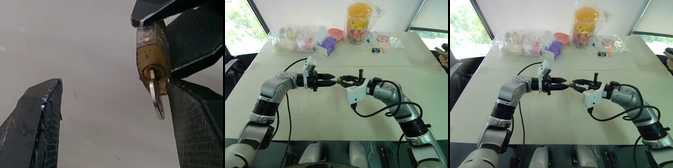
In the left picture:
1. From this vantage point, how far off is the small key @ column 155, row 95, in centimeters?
Around 10.1 cm.
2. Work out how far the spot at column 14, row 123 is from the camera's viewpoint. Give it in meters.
Around 0.071 m.
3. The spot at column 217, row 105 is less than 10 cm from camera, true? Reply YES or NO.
YES.
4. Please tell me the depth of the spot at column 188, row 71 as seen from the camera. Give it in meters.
Around 0.117 m.
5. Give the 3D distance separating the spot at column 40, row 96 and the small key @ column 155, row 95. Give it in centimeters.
Around 3.9 cm.
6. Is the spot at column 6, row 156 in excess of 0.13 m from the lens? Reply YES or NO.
NO.
